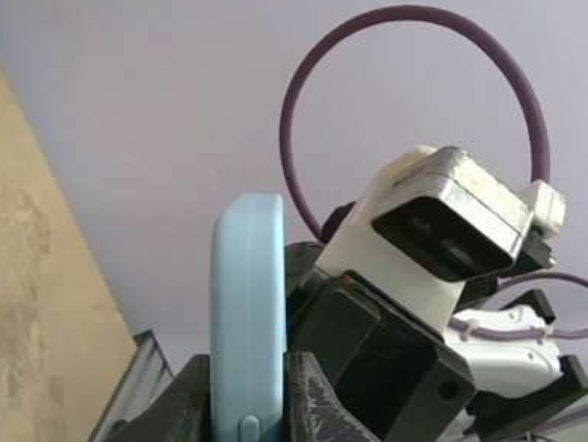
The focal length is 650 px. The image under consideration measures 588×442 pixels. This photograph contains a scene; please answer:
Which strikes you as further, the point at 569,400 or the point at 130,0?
the point at 130,0

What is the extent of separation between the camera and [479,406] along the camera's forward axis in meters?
0.544

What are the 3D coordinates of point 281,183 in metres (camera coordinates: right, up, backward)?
(-0.015, 0.044, -0.794)

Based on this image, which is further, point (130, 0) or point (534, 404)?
point (130, 0)

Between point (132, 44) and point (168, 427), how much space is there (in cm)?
72.0

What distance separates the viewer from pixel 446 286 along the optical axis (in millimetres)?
259

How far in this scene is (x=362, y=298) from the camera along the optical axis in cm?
23.1

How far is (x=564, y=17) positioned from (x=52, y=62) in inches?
23.22

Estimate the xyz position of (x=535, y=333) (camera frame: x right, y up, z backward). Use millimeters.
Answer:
(190, -89, -507)

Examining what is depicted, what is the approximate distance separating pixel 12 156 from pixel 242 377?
0.644 metres

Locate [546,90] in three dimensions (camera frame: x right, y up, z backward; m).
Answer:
(0.295, 0.152, -0.768)

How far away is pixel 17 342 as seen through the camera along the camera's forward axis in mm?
545

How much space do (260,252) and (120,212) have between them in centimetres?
72.9

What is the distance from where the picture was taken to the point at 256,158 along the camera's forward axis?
786mm

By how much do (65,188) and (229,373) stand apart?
747mm

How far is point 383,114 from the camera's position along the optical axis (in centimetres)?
77.4

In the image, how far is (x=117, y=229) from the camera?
0.808 metres

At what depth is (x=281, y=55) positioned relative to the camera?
0.758m

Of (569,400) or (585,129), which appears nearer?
(569,400)

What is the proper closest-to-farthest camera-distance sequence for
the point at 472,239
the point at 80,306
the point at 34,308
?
1. the point at 472,239
2. the point at 34,308
3. the point at 80,306

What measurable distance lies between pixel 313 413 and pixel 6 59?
2.523 feet

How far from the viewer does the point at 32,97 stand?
768 mm

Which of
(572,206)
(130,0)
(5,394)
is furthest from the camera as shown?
(572,206)
